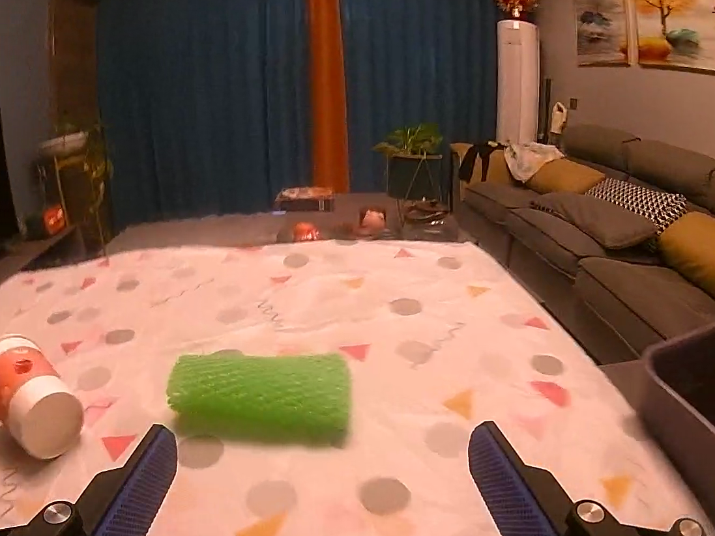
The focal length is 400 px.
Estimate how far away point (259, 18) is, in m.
2.400
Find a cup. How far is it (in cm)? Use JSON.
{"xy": [27, 398], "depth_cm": 20.2}
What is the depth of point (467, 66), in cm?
261.5
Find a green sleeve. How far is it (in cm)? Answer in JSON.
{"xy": [262, 398], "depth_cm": 24.7}
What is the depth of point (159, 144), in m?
2.832
